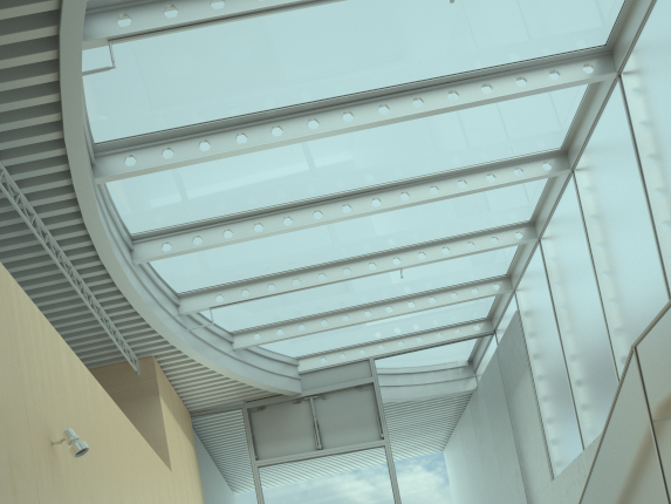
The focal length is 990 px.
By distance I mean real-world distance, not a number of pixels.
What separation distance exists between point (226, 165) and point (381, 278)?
389cm

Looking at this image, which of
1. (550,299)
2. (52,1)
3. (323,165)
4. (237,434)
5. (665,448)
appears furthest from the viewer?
(237,434)

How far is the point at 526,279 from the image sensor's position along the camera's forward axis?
1310 centimetres

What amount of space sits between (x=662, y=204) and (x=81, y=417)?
486 cm

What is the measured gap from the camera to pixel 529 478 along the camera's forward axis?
551 inches

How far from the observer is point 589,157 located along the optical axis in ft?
33.2

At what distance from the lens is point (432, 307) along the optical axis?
1373 cm

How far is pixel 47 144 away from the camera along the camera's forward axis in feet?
25.2

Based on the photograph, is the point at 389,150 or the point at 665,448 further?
the point at 389,150

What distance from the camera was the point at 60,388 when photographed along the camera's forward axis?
6.94m

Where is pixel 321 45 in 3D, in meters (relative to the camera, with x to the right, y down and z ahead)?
(-0.08, -1.45, 8.18)

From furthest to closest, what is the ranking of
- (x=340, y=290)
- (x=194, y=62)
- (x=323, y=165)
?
(x=340, y=290) > (x=323, y=165) > (x=194, y=62)

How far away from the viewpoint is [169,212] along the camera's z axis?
10048mm

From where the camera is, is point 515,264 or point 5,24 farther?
point 515,264

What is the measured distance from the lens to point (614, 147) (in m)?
9.38

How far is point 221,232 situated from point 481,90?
2950mm

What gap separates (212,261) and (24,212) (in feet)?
10.2

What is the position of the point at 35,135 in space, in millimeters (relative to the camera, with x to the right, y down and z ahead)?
(-2008, -716, 7459)

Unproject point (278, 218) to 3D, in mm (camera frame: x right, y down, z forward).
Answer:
(-558, -290, 10465)

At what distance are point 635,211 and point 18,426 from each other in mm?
5622

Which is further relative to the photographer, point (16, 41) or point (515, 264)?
point (515, 264)

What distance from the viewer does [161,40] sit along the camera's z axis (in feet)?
25.2

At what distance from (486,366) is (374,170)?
5835 mm
